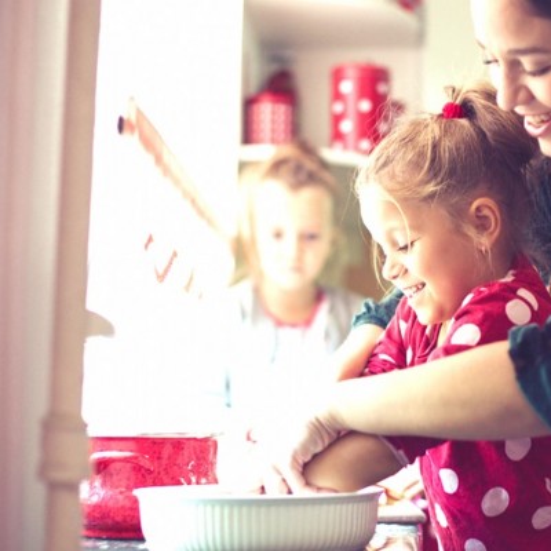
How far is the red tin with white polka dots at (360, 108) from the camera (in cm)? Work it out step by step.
Edge pixels: (362, 62), (360, 154)
Real size ≈ 28.4 cm
Size in the image = sqrt((362 - 360)^2 + (154 - 62)^2) = 92 px
Focal length ≈ 1180 px
Depth = focal length * real size / size in the image = 1180 * 28.4 / 92 = 364.3 cm
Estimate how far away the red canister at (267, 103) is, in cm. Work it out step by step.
Edge pixels: (278, 69), (278, 145)
Real size ≈ 23.2 cm
Size in the image = 145 - 69 = 76 px
Depth = focal length * real size / size in the image = 1180 * 23.2 / 76 = 360.2 cm
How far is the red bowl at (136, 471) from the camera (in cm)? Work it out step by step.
Edge pixels: (84, 483), (215, 482)
Real size ≈ 11.9 cm
Size in the image = sqrt((215 - 84)^2 + (483 - 482)^2) = 131 px
Depth = focal length * real size / size in the image = 1180 * 11.9 / 131 = 107.2 cm
